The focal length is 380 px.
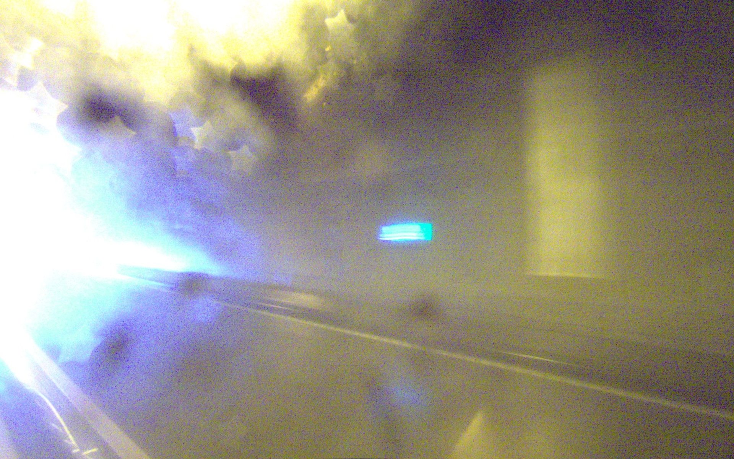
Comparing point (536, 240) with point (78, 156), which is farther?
point (78, 156)

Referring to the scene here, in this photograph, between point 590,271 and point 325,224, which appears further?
point 325,224

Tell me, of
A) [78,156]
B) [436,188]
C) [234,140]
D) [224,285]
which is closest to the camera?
[436,188]

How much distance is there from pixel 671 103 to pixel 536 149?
1599mm

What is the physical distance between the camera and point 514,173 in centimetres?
593

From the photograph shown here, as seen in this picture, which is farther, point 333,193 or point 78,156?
point 78,156

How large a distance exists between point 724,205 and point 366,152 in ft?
17.9

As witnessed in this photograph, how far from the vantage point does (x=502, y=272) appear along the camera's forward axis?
6.00m

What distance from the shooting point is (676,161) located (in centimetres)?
466

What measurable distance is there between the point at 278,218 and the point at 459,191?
17.1 ft

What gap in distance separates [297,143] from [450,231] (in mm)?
4402

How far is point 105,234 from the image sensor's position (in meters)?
21.2

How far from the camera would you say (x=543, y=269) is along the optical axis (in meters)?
5.62

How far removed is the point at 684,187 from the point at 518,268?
222cm

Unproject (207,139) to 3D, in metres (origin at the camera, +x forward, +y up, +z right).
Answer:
(11.66, 2.65, -4.71)

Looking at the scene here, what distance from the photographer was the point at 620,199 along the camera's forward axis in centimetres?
505

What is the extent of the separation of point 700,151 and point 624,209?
38.9 inches

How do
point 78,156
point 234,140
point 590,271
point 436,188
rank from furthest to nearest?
point 78,156 → point 234,140 → point 436,188 → point 590,271

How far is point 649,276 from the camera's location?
15.6ft

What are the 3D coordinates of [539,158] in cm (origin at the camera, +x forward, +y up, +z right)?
(568, 100, 266)

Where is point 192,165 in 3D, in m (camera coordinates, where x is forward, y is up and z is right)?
(12.75, 2.03, -5.63)

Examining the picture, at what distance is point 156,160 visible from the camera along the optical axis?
14.4 m

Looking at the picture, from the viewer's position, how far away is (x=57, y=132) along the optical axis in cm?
1322
